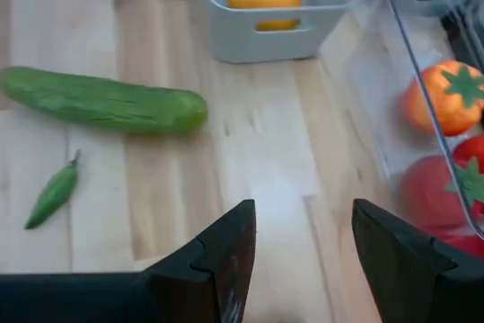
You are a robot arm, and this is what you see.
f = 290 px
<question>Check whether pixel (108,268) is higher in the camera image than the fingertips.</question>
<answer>no</answer>
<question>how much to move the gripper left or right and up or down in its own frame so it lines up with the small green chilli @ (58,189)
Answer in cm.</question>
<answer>left: 18.4 cm / down: 4.6 cm</answer>
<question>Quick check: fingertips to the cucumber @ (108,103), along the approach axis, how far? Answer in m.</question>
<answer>0.138 m</answer>
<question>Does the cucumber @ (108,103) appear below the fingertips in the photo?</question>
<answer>no</answer>
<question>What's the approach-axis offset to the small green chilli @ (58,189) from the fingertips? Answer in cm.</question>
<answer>11.3 cm</answer>
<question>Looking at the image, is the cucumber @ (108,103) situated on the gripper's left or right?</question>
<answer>left</answer>
